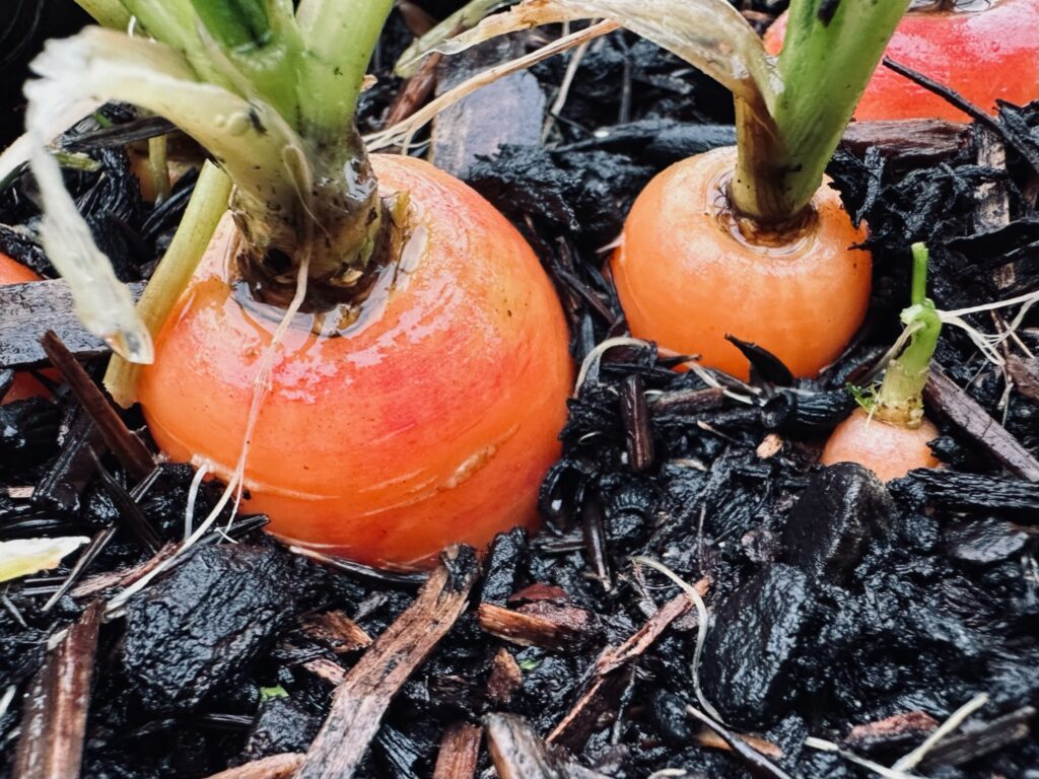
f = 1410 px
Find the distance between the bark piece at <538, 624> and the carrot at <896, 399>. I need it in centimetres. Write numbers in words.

Four centimetres.

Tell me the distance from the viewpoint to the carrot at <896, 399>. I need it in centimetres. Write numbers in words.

Fourteen centimetres.

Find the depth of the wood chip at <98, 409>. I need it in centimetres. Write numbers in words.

Thirteen centimetres.

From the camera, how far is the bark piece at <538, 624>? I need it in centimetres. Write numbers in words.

Thirteen centimetres.

